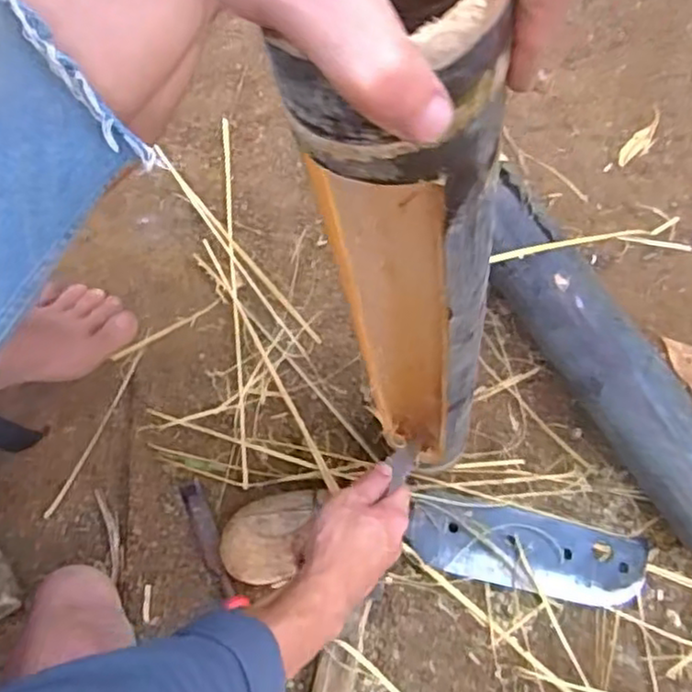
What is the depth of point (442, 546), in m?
0.60
